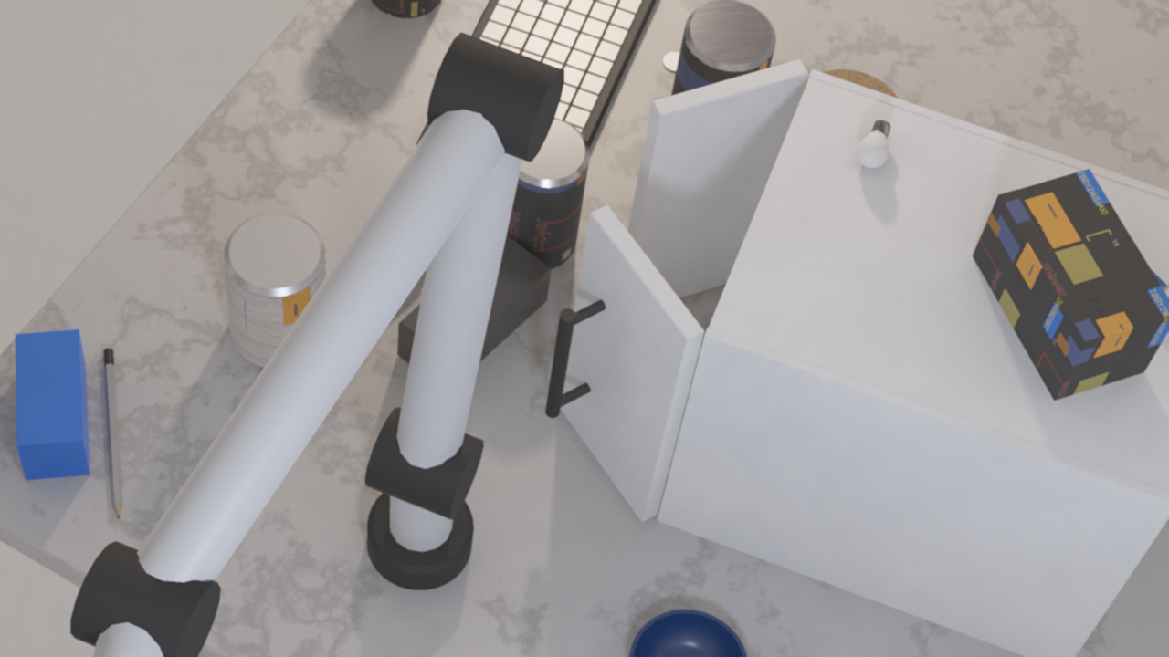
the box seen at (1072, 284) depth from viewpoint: 1.41 metres
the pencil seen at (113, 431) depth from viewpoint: 1.66 metres
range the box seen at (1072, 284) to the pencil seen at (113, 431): 0.71 metres
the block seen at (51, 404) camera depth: 1.62 metres
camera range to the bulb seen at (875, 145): 1.52 metres
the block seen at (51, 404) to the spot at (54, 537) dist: 0.10 metres
